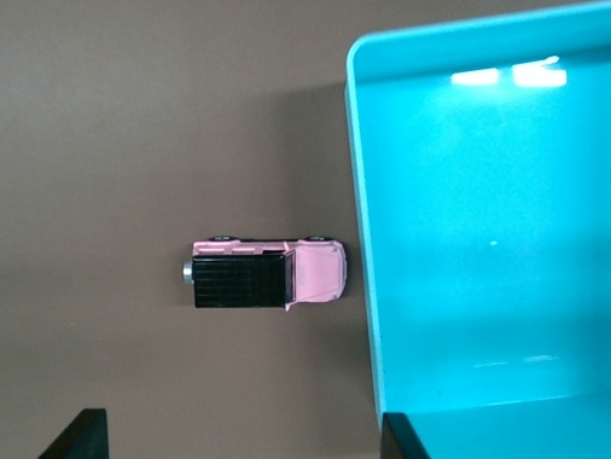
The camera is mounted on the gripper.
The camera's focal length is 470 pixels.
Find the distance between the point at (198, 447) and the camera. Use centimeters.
41.9 cm
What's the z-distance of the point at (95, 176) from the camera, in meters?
0.380 m
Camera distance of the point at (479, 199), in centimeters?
39.9 cm
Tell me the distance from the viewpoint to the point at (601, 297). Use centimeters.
41.3 cm
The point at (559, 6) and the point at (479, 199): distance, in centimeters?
15.7 cm
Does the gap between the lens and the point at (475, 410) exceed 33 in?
No
